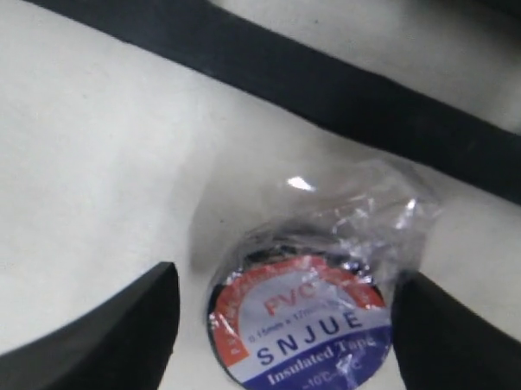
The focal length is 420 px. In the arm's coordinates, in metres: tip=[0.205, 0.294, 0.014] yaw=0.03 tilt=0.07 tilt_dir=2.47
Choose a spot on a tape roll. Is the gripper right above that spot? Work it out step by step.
Tape roll: pixel (302, 331)
Spot straight below the gripper: (281, 310)
Error right in the image ≈ 0.007 m
Error up in the image ≈ -0.007 m
Image right, in the arm's axes = (cos(yaw), sin(yaw)) = (cos(0.03), sin(0.03)) = (1.000, 0.030)
Image up, in the arm's axes = (-sin(yaw), cos(yaw)) = (-0.030, 1.000)
Move = error right · image right + error up · image up = 0.007 · (1.000, 0.030) + (-0.007) · (-0.030, 1.000) = (0.007, -0.007) m
Goal = tip + move = (0.205, 0.294) + (0.007, -0.007) = (0.212, 0.287) m
Length of the move = √(0.007² + (-0.007)²) = 0.010 m
Lined up (within 0.02 m)? 0.010 < 0.02, so yes
